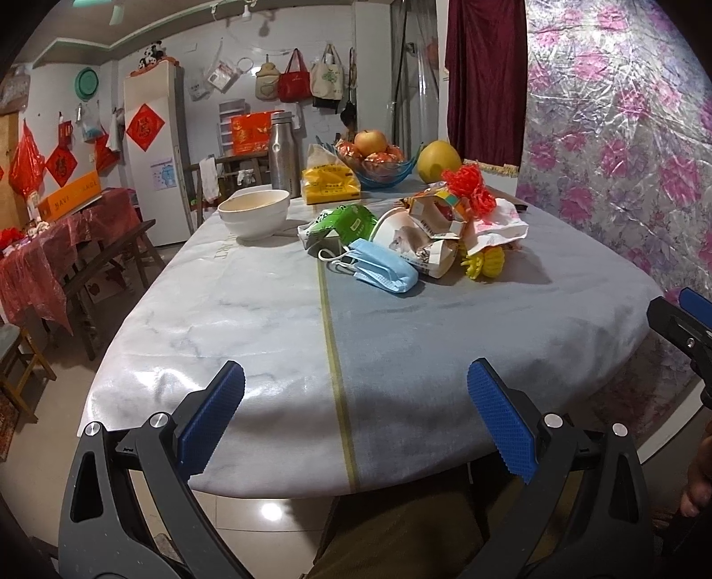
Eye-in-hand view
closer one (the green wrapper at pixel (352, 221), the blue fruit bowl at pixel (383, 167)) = the green wrapper
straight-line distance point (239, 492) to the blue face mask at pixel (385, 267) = 24 cm
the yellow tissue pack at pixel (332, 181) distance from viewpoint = 56 cm
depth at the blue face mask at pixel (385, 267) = 27 cm
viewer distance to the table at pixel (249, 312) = 25 cm
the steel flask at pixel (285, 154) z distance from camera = 57 cm
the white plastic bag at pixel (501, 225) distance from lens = 27 cm
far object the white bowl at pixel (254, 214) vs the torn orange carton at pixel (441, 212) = the white bowl
